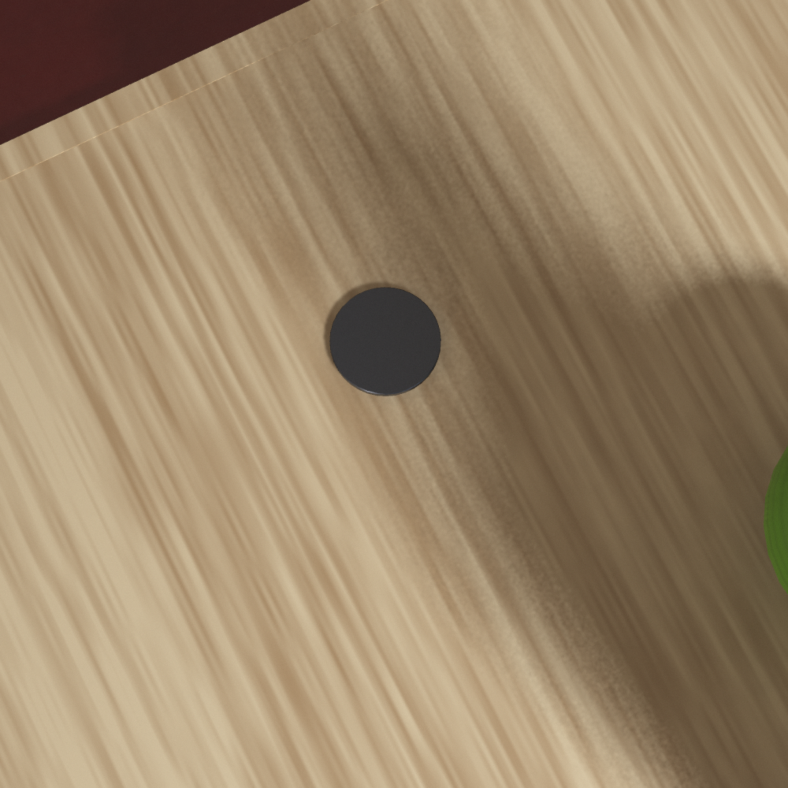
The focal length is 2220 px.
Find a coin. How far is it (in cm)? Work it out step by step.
Pixel: (385, 341)
Opposite edges: (346, 302), (423, 380)
Apparent size = sqrt((423 - 346)^2 + (380 - 302)^2) = 110 px
True size: about 2.5 cm
Distance = focal length * true size / apparent size = 2220 * 2.5 / 110 = 50.5 cm
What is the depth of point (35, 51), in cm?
122.4
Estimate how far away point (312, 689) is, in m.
0.487
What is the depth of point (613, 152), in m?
0.517
